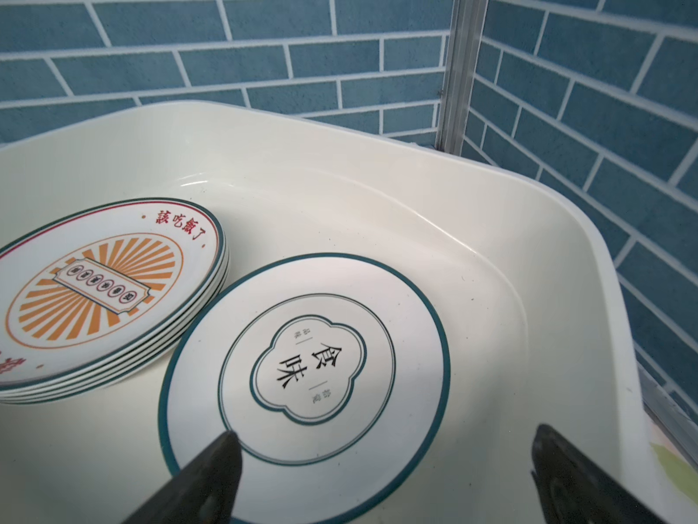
1. What's the distance to the spot at x=178, y=98 from the camera position?
1) 114.1 centimeters
2) 67.0 centimeters
3) 194.0 centimeters
4) 39.4 centimeters
4
2. The spot at x=505, y=349 is how far from the camera?
1) 11.5 centimeters
2) 21.2 centimeters
2
3. What's the depth of the spot at x=241, y=435 in this frame?
1) 18.1 centimeters
2) 31.3 centimeters
3) 54.3 centimeters
1
4. What's the depth of the spot at x=456, y=244 in this frame?
1) 17.5 centimeters
2) 11.4 centimeters
3) 7.4 centimeters
4) 26.8 centimeters
4
5. Which is at less depth: the spot at x=282, y=124 or the spot at x=460, y=170?
1) the spot at x=282, y=124
2) the spot at x=460, y=170
2
